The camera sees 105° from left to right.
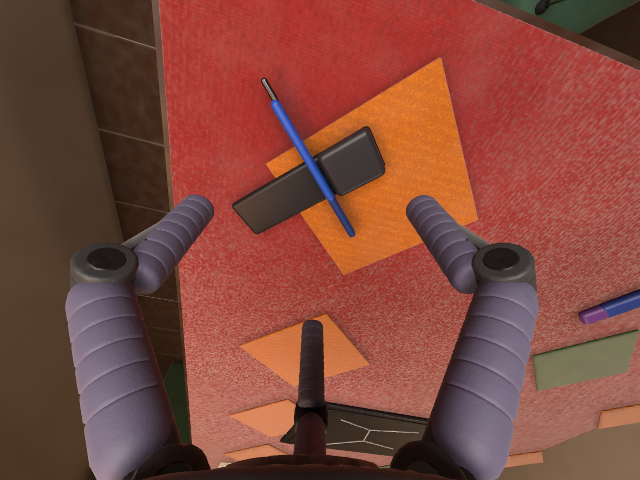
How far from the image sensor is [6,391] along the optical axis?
76.3cm

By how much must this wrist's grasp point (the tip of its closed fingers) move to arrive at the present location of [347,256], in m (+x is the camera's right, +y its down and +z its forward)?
(0.039, 0.012, 0.174)

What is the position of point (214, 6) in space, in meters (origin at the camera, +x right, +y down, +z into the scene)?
(-0.076, -0.168, 0.177)

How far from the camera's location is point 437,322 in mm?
389

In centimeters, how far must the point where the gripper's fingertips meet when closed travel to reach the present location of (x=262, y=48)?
17.3

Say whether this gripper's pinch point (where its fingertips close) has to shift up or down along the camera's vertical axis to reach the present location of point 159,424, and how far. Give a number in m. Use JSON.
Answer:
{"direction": "down", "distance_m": 0.029}

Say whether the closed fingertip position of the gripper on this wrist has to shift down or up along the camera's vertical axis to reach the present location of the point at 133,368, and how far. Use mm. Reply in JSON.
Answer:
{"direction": "down", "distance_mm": 19}

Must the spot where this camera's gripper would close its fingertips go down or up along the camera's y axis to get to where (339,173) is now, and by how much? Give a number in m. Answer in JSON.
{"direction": "up", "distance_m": 0.070}

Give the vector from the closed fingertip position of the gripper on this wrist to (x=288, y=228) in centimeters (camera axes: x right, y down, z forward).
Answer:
(-3.2, -2.2, 15.6)

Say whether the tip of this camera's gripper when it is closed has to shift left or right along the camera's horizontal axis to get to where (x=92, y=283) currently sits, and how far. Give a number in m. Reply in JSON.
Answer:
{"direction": "left", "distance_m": 0.052}

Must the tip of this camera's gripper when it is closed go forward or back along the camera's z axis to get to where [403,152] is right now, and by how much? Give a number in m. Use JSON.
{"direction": "forward", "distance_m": 0.102}

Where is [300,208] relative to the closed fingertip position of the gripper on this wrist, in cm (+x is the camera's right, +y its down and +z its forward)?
(-1.6, -4.2, 13.1)

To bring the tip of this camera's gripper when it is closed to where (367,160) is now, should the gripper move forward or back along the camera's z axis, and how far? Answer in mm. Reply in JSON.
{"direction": "forward", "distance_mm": 92}

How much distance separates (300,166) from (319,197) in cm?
3.7

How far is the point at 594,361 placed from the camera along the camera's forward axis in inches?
17.71

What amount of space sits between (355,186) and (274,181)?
0.080 m

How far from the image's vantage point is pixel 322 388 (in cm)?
12.8

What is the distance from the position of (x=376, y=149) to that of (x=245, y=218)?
15.1 centimetres

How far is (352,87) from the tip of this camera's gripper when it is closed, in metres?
0.159

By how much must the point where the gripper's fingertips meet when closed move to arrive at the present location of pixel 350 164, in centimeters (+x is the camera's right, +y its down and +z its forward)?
(3.2, -7.7, 9.4)
